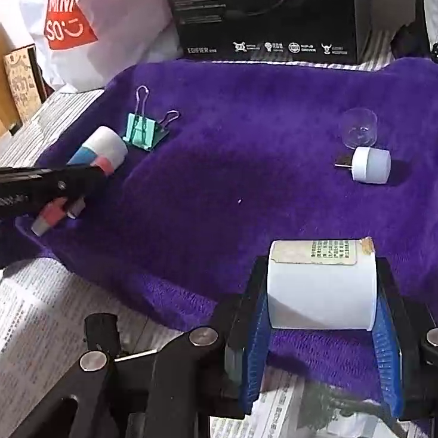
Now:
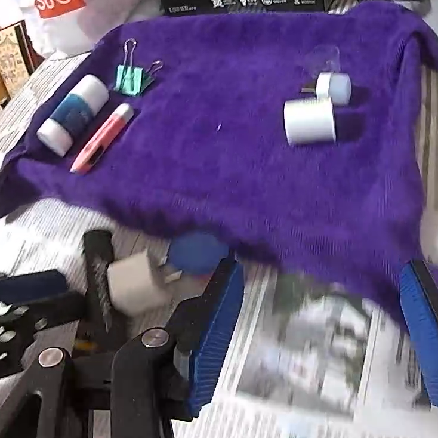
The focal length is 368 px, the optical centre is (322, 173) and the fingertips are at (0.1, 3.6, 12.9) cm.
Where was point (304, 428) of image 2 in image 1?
out of view
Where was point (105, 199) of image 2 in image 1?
[110, 272]
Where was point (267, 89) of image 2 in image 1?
[296, 152]
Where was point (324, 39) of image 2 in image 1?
[360, 99]
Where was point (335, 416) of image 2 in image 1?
out of view
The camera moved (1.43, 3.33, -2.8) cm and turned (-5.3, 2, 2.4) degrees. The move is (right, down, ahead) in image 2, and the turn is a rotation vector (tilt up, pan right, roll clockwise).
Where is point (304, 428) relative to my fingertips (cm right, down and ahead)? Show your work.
In image 1: out of view, so can't triangulate
Depth ≈ 14.4 cm
Right of the camera ≈ -0.8 cm
Down from the camera ≈ 12.1 cm
From the fingertips = (right, down, depth) - fingertips = (-0.8, 12.1, 14.4) - (0.1, 3.6, 12.9) = (-0.9, 8.5, 1.5) cm
If I closed now, would that point be between the fingertips? no
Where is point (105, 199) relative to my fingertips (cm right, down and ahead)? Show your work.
In image 1: (110, 272)
Lens distortion: too large to triangulate
Depth ≈ 20.8 cm
Right of the camera ≈ -14.0 cm
Down from the camera ≈ 1.6 cm
From the fingertips = (right, down, depth) - fingertips = (-14.0, 1.6, 20.8) - (0.1, 3.6, 12.9) = (-14.1, -2.0, 7.9) cm
If I closed now, would that point be between the fingertips? no
